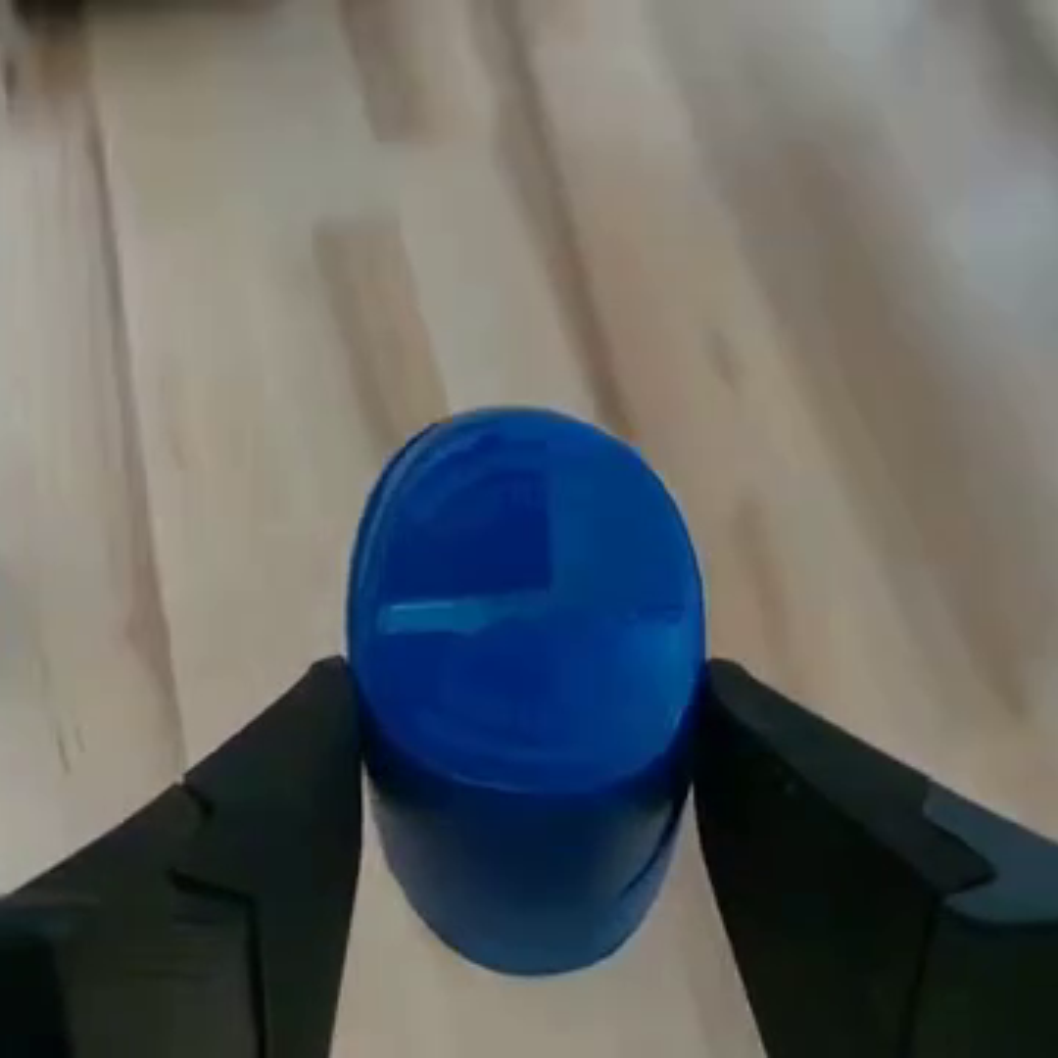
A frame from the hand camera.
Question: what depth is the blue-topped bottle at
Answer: About 89mm.

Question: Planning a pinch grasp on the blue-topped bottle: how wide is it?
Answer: About 33mm.

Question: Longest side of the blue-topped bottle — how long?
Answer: About 65mm.

